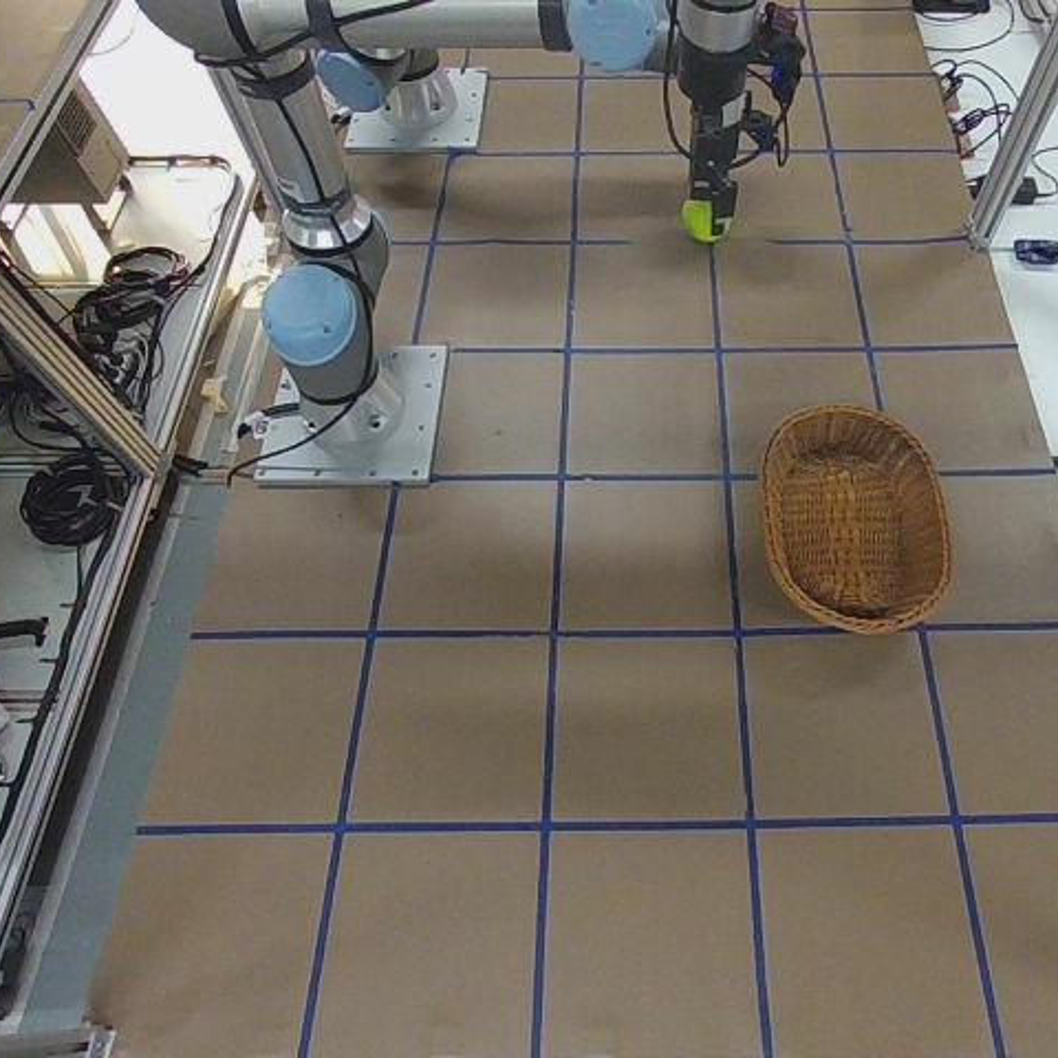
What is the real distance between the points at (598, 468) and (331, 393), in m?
0.380
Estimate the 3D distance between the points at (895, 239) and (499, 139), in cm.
77.2
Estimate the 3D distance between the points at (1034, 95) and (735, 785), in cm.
105.1
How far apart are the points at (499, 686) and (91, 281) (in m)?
2.052
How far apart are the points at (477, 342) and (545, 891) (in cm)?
82.0
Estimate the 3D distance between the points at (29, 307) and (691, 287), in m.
1.267
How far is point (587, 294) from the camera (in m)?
1.361
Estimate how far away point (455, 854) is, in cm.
93.3
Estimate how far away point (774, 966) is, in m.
0.871
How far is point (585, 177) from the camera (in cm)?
151.2
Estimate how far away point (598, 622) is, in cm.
107.4
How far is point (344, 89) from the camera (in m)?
1.356
